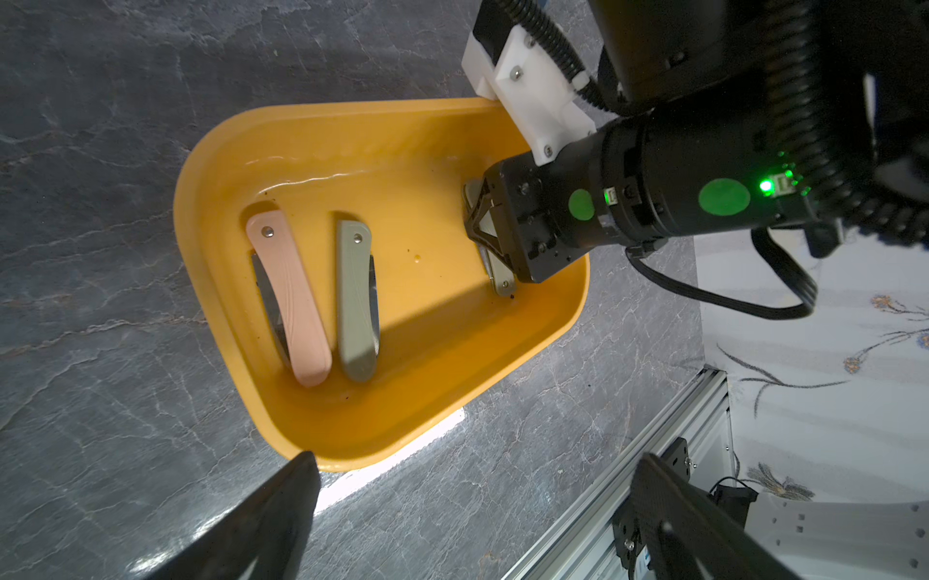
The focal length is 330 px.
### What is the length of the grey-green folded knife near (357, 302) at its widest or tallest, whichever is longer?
approx. 9.9 cm

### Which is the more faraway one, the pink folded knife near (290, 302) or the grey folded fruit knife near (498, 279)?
the grey folded fruit knife

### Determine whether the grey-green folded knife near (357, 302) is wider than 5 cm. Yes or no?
no

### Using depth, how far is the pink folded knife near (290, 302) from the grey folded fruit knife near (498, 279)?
approx. 16.4 cm

